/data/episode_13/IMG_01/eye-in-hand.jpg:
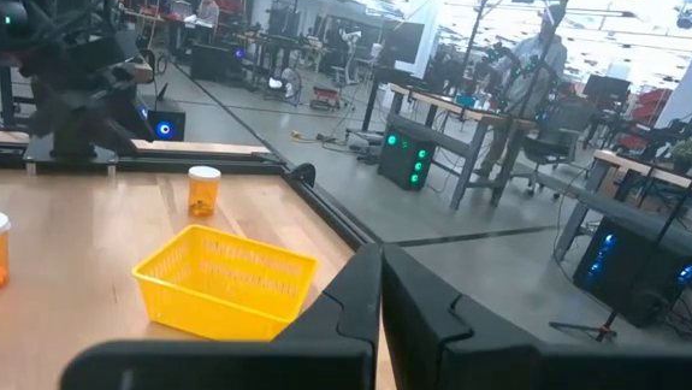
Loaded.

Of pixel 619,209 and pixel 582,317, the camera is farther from pixel 619,209.
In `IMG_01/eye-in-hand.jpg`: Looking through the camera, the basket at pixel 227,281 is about 0.43 meters away.
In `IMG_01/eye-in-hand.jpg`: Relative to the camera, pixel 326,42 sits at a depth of 4.62 meters.
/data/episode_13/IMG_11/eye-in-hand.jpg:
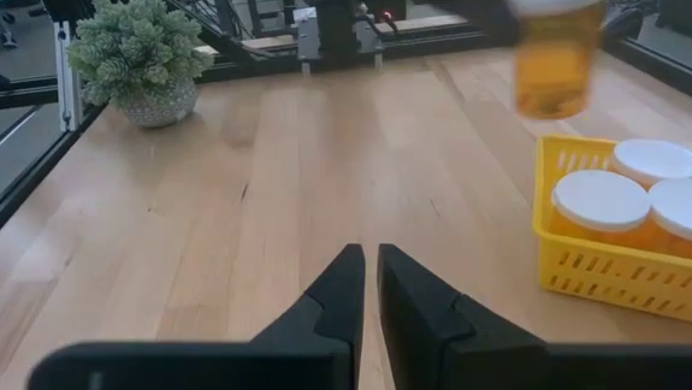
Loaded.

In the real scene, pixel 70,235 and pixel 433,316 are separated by 0.37 meters, point to point.
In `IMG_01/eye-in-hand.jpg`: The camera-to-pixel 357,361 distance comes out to 0.03 meters.
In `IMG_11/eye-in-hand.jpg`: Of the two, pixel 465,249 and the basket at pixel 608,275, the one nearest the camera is the basket at pixel 608,275.
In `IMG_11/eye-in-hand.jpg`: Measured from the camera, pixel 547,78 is 0.22 meters away.
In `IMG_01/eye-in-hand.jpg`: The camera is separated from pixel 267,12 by 4.44 meters.
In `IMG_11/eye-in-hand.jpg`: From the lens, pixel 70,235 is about 0.33 meters away.
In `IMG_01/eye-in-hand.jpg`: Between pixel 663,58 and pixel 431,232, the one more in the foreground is pixel 431,232.
